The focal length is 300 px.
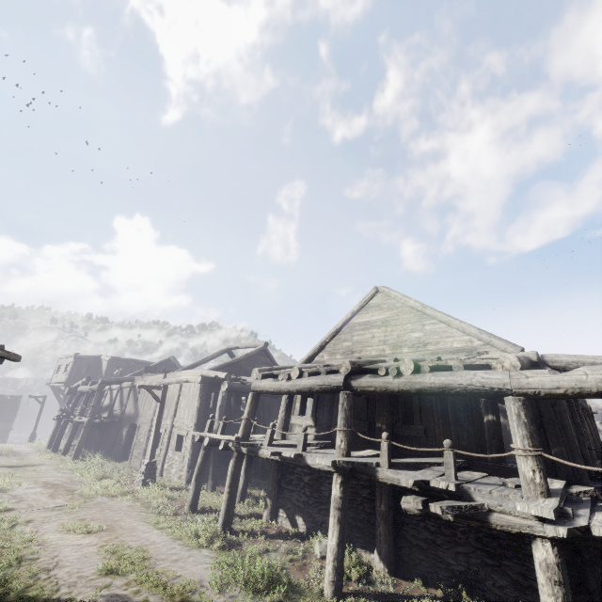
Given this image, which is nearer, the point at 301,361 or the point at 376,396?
the point at 376,396

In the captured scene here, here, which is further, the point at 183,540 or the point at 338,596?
the point at 183,540

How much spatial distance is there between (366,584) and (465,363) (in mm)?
6178

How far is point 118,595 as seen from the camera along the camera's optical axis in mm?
6297

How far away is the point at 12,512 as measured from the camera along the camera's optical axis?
10281mm

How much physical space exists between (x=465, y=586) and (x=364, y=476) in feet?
11.1

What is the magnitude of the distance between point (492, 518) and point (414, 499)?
4.70 feet

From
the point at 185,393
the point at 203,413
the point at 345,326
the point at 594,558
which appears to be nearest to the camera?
the point at 594,558

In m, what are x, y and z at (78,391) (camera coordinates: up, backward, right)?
(-7.35, -24.38, -18.01)

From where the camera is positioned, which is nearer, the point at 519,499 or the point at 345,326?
the point at 519,499

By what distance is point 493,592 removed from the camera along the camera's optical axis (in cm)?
693

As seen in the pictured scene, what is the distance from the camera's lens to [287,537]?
10070 millimetres

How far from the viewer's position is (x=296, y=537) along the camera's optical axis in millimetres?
10062

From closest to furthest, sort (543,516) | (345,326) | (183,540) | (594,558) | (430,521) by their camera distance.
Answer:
(543,516) < (594,558) < (430,521) < (183,540) < (345,326)

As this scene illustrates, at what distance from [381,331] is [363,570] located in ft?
23.6

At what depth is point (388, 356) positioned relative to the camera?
11.1 meters

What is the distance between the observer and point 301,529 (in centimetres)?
1057

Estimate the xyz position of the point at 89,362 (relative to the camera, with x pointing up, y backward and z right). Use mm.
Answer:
(-6409, -31312, -21968)

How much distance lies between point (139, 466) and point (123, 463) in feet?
7.75

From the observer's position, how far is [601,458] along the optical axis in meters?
12.9

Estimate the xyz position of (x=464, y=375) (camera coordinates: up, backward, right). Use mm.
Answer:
(-1747, -7031, 3812)

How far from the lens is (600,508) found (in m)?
5.54

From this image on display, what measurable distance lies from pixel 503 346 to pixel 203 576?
384 inches
